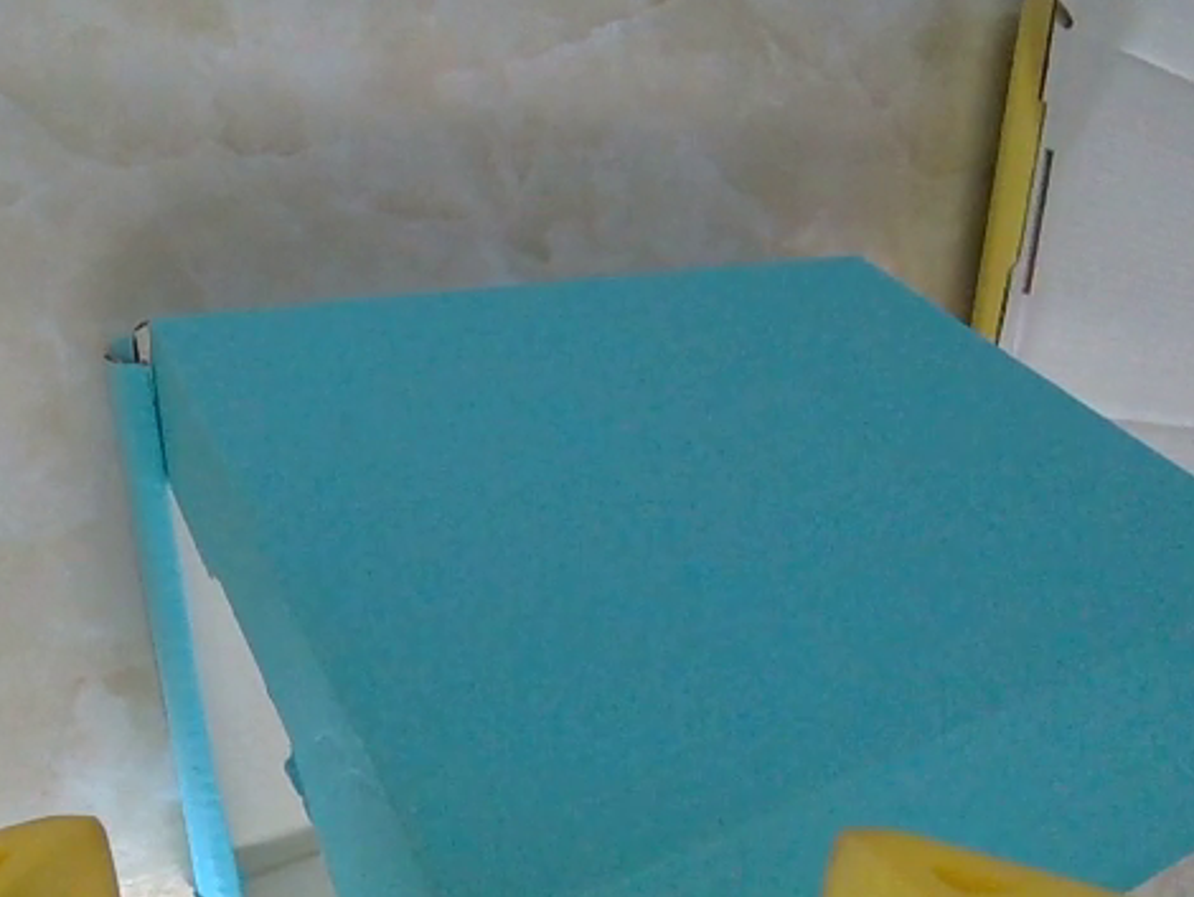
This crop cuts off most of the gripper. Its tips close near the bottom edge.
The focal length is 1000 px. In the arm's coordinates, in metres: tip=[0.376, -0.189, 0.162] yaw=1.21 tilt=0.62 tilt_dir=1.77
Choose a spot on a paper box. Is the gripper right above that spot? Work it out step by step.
Paper box: at (638, 588)
Spot straight below the gripper: (120, 582)
Offset right in the image ≈ 0.056 m
Offset up in the image ≈ 0.014 m
Image right, in the arm's axes = (cos(yaw), sin(yaw)) = (cos(1.21), sin(1.21)) = (0.353, 0.936)
Image up, in the arm's axes = (-sin(yaw), cos(yaw)) = (-0.936, 0.353)
Move = offset right * image right + offset up * image up = 0.056 * (0.353, 0.936) + 0.014 * (-0.936, 0.353) = (0.007, 0.057) m
Goal = tip + move = (0.376, -0.189) + (0.007, 0.057) = (0.383, -0.132) m
Distance to move = sqrt(0.007^2 + 0.057^2) = 0.057 m
Lined up (within 0.02 m)? 0.057 >= 0.02, so no
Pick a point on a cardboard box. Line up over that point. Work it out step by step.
Cardboard box: at (1134, 273)
Spot straight below the gripper: (120, 582)
Offset right in the image ≈ 0.383 m
Offset up in the image ≈ 0.086 m
Image right, in the arm's axes = (cos(yaw), sin(yaw)) = (cos(1.21), sin(1.21)) = (0.353, 0.936)
Image up, in the arm's axes = (-sin(yaw), cos(yaw)) = (-0.936, 0.353)
Move = offset right * image right + offset up * image up = 0.383 * (0.353, 0.936) + 0.086 * (-0.936, 0.353) = (0.055, 0.389) m
Goal = tip + move = (0.376, -0.189) + (0.055, 0.389) = (0.431, 0.200) m
Distance to move = sqrt(0.055^2 + 0.389^2) = 0.393 m
Lined up before moving (within 0.02 m)? 0.393 >= 0.02, so no
